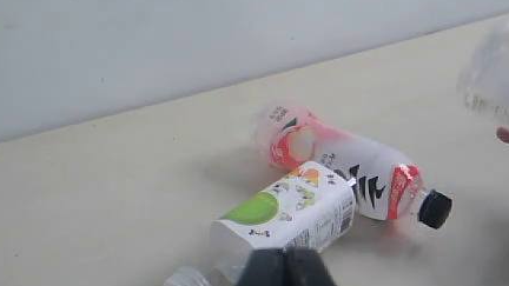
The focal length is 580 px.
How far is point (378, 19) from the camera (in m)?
0.81
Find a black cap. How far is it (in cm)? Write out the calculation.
Pixel: (436, 206)
Opposite edges: (427, 225), (442, 194)
Span in pixels = sqrt((442 - 427)**2 + (225 - 194)**2) = 34 px
Physical span ~ 2.9 cm
Depth = focal length * physical span / span in pixels = 580 * 2.9 / 34 = 49.5 cm
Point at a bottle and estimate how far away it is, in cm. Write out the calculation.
Pixel: (292, 135)
Opposite edges: (257, 121), (447, 216)
Span in pixels = sqrt((447 - 257)**2 + (216 - 121)**2) = 212 px
Physical span ~ 19.9 cm
Depth = focal length * physical span / span in pixels = 580 * 19.9 / 212 = 54.4 cm
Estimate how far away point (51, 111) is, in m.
0.63
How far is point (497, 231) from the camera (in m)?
0.53
